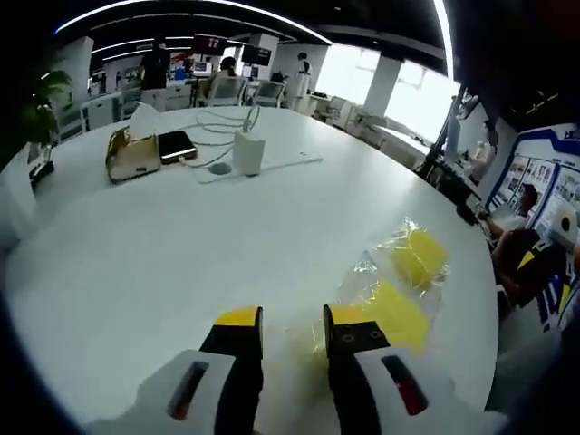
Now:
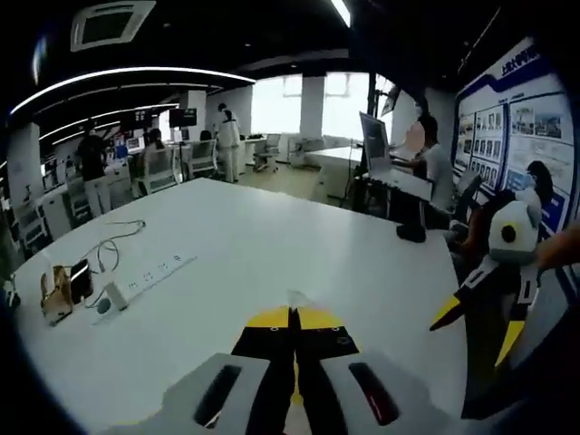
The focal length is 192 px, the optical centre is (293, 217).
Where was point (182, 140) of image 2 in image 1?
[251, 76]
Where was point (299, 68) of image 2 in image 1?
[379, 46]
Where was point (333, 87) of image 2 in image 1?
[407, 75]
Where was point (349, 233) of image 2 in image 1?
[427, 192]
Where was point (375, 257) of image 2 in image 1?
[446, 215]
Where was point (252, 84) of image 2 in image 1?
[328, 46]
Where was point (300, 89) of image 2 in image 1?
[375, 65]
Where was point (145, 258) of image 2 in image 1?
[264, 146]
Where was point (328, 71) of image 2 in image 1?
[407, 58]
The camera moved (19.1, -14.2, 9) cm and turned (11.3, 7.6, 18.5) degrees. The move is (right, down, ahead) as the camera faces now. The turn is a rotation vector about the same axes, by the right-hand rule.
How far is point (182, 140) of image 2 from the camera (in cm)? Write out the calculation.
Match in image 1: (251, 76)
Lens distortion: too large to triangulate
Estimated depth: about 293.9 cm
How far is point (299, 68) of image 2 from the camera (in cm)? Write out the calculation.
Match in image 1: (379, 46)
Lens distortion: too large to triangulate
Estimated depth: about 391.5 cm
